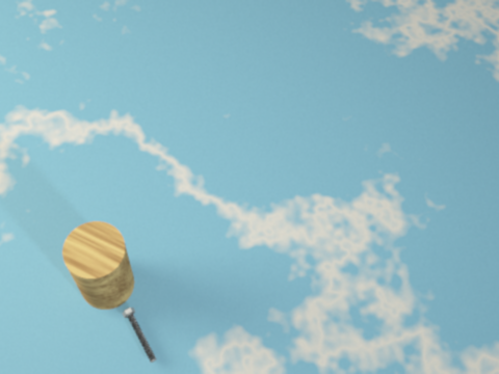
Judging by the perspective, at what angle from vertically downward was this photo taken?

30 degrees.

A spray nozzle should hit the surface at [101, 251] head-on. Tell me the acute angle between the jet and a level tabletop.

90 degrees.

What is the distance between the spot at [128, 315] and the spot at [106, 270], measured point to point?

48 mm.

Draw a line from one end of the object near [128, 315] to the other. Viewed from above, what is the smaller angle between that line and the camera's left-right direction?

58 degrees.

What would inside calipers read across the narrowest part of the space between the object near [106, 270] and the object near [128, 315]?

5 mm.

